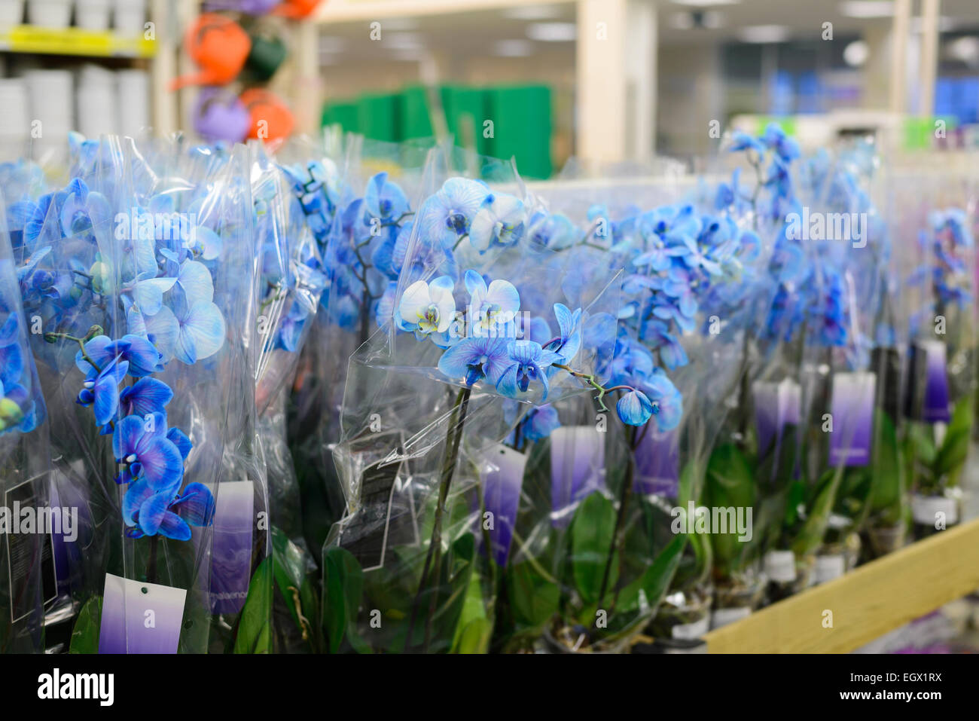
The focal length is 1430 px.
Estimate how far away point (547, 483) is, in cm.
154.1
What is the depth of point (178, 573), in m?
1.28
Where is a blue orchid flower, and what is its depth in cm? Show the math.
Position in the image: (166, 511)
Edge pixels: (123, 512), (214, 508)
Size in pixels = sqrt((214 - 123)**2 + (512 - 508)**2) = 91 px
Physical size ~ 8.0 cm
Distance = focal length * physical size / size in pixels = 1430 * 8.0 / 91 = 125.7 cm
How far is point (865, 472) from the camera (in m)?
1.87
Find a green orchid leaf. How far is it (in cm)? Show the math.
Position in the image: (593, 547)
Edge pixels: (590, 603), (596, 491)
Size in pixels = sqrt((596 - 590)**2 + (603 - 491)**2) = 112 px
Physical size ~ 12.2 cm
Distance = focal length * physical size / size in pixels = 1430 * 12.2 / 112 = 155.8 cm
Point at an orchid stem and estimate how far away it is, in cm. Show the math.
Position in the image: (437, 522)
Edge pixels: (423, 652), (462, 389)
Size in pixels = sqrt((462 - 423)**2 + (652 - 389)**2) = 266 px
Physical size ~ 25.5 cm
Distance = focal length * physical size / size in pixels = 1430 * 25.5 / 266 = 137.1 cm
